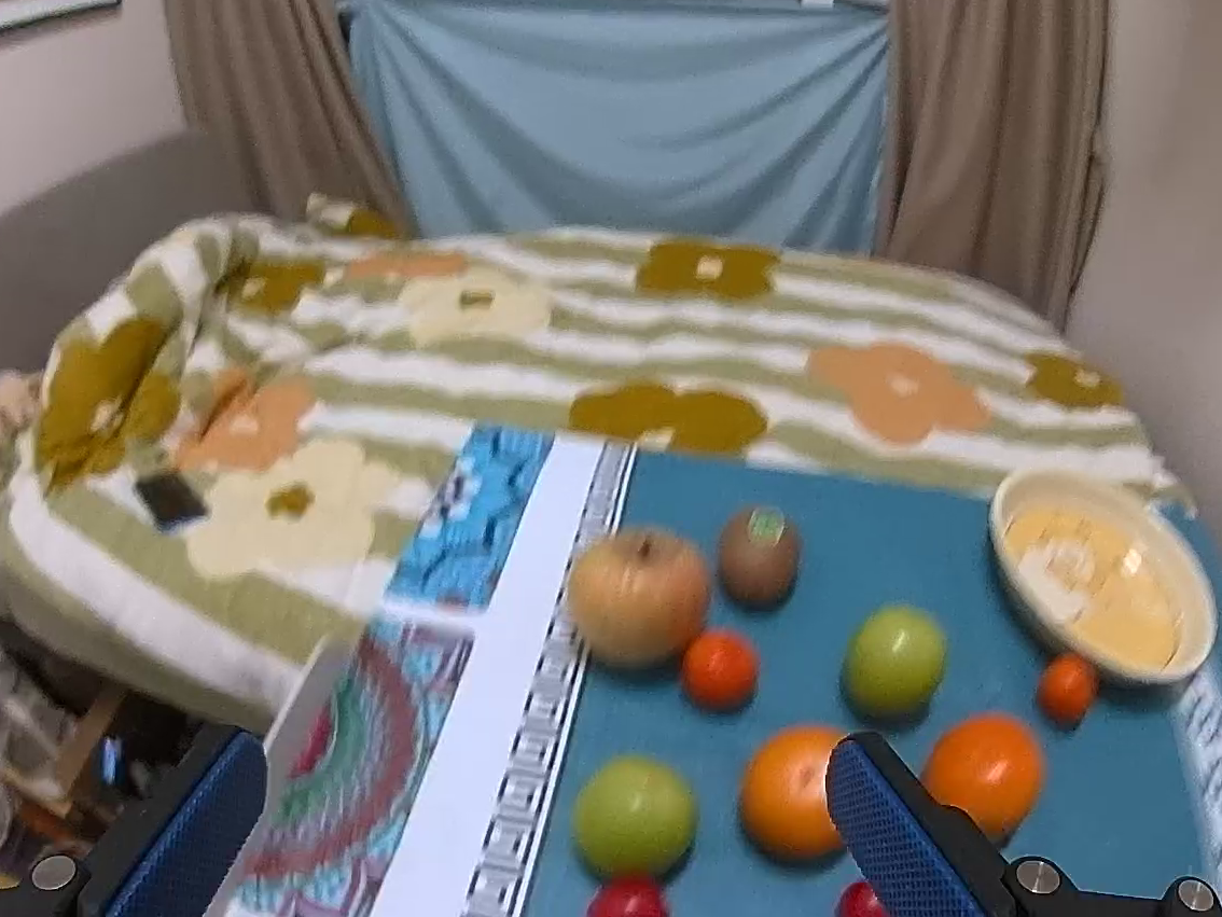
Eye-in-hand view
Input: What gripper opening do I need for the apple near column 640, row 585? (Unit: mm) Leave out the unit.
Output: 72
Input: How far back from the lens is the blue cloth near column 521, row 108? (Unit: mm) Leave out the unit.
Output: 1380
